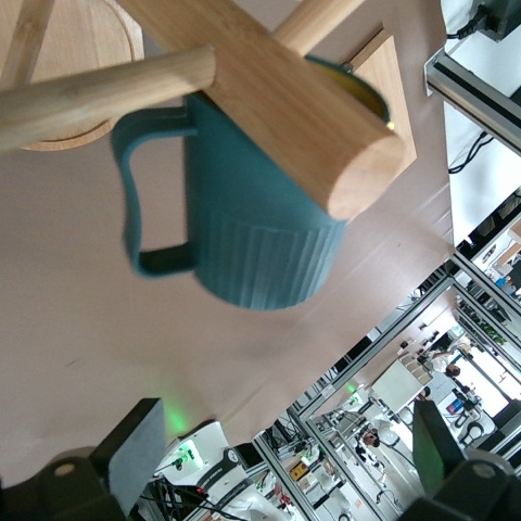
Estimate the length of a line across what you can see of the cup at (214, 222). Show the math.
True size ~ 8.1 cm
Edges: (113, 131), (301, 301)
Apparent size = sqrt((301 - 113)**2 + (301 - 131)**2) = 253 px
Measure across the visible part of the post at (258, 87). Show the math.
True size ~ 2.3 cm
Edges: (230, 117), (294, 51)
Apparent size = sqrt((294 - 230)**2 + (117 - 51)**2) = 92 px
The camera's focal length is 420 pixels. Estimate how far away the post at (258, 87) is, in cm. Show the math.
Depth = focal length * true size / apparent size = 420 * 2.3 / 92 = 10.5 cm
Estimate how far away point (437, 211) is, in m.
1.203
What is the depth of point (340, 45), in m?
0.479
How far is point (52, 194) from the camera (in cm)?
37.7
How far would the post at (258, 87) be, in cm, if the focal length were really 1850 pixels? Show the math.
Depth = focal length * true size / apparent size = 1850 * 2.3 / 92 = 46.2 cm
